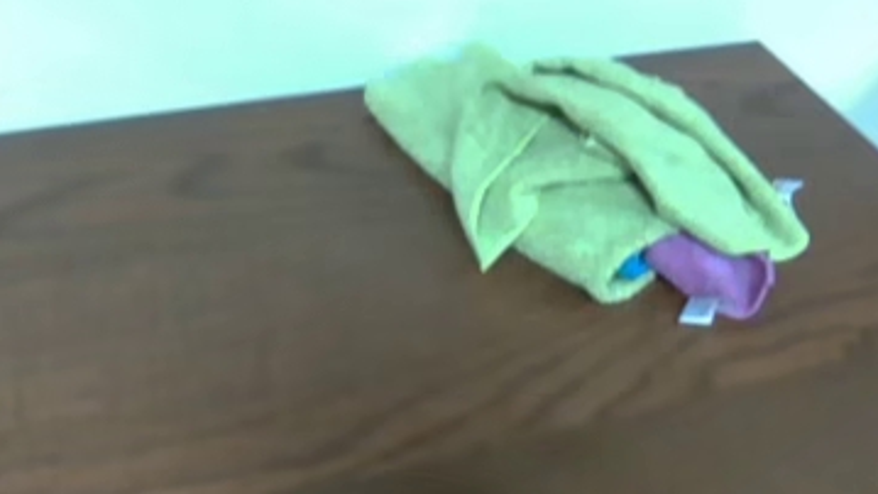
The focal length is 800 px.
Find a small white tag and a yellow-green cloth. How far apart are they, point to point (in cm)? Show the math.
Small white tag: at (703, 309), depth ≈ 49.3 cm
Yellow-green cloth: at (588, 165), depth ≈ 49.8 cm
Offset across the image ≈ 11.5 cm
Depth offset = 49.8 - 49.3 = 0.5 cm
Total distance = √(offset across the image² + depth offset²) = √(11.5² + 0.5²) = 11.5 cm
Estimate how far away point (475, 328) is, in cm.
49.2
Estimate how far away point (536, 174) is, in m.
0.499
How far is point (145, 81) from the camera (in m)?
0.619
